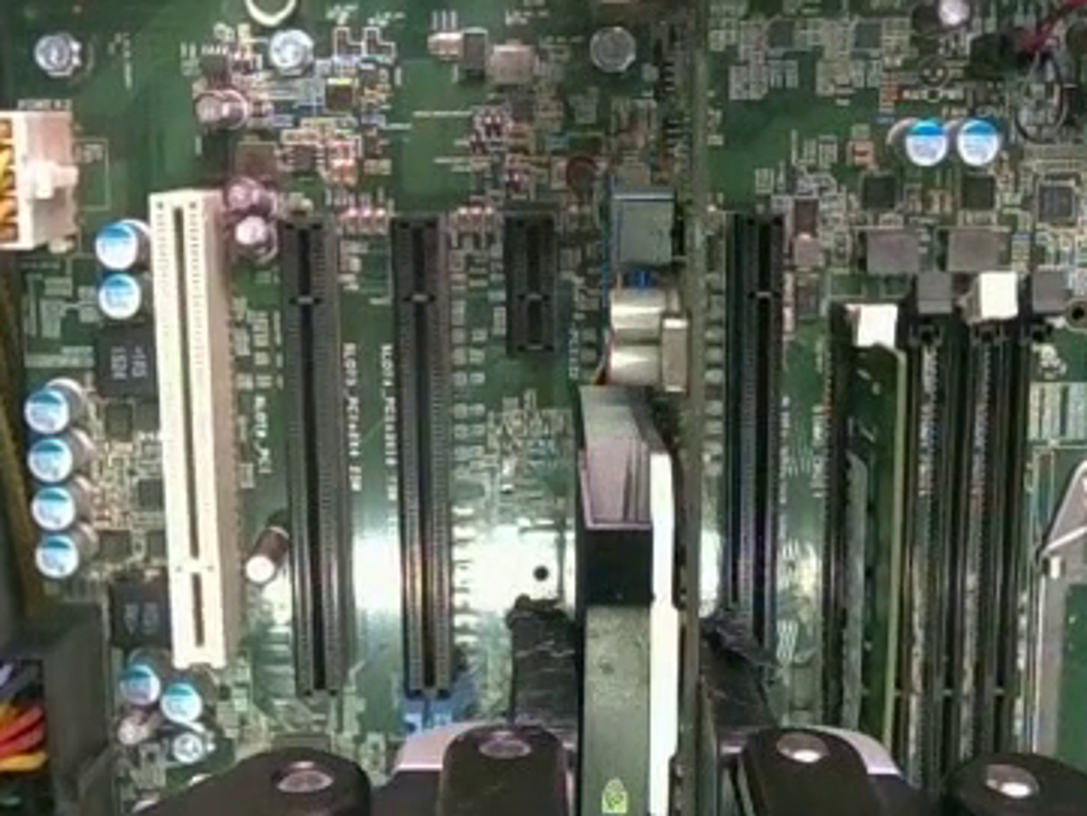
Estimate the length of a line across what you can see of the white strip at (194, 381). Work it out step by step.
Actual size ≈ 8.5 cm
Opposite edges: (184, 191), (211, 666)
Apparent size = sqrt((211 - 184)^2 + (666 - 191)^2) = 476 px
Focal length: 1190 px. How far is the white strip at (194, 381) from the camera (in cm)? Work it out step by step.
Distance from the camera = focal length * actual size / apparent size = 1190 * 8.5 / 476 = 21.2 cm
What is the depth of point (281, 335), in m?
0.22
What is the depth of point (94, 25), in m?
0.21
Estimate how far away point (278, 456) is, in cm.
22.3
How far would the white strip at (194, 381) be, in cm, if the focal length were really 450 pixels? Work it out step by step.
Distance from the camera = focal length * actual size / apparent size = 450 * 8.5 / 476 = 8.0 cm
